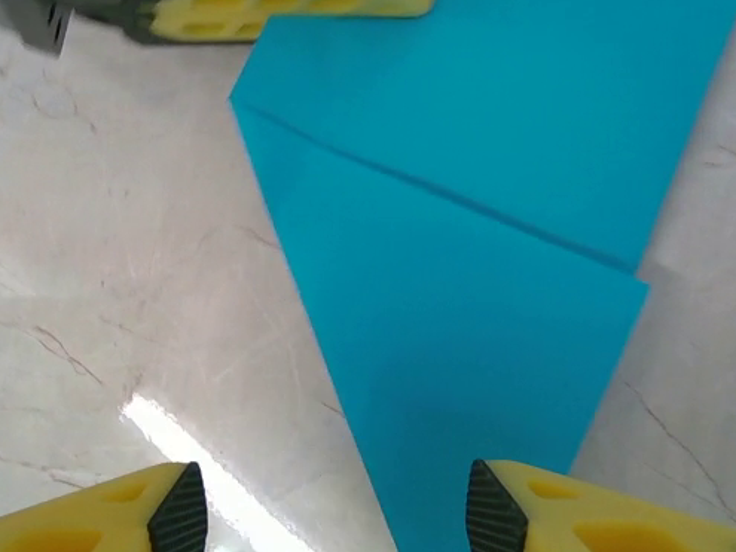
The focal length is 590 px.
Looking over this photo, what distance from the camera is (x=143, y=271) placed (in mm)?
171

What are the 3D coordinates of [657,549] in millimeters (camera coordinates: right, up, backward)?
(33, -31, -69)

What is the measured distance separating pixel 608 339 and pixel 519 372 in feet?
0.069

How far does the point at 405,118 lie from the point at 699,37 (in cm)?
7.2

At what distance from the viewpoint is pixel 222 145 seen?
17.2 centimetres

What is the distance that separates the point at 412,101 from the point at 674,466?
0.100 meters

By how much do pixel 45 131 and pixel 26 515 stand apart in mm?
159

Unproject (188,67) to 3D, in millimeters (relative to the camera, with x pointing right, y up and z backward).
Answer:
(-57, 66, -180)

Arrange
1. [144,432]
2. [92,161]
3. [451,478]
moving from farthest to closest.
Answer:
[92,161] > [144,432] > [451,478]

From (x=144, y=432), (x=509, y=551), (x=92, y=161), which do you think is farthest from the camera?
(x=92, y=161)

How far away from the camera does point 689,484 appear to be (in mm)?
129

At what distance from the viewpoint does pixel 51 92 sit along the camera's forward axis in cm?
19.2

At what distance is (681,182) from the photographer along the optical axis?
0.459 feet

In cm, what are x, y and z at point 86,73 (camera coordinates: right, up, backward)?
(-9.5, 6.8, -19.0)

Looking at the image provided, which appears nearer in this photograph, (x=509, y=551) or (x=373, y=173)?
(x=509, y=551)

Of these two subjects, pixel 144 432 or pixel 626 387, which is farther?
pixel 144 432

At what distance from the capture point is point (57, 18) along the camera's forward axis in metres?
0.128

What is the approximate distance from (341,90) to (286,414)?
0.272 feet

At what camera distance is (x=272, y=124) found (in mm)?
131

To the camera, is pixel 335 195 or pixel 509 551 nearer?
pixel 509 551

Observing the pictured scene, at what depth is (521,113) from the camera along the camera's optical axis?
0.142 meters

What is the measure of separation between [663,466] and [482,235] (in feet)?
0.207

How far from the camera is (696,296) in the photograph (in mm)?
135
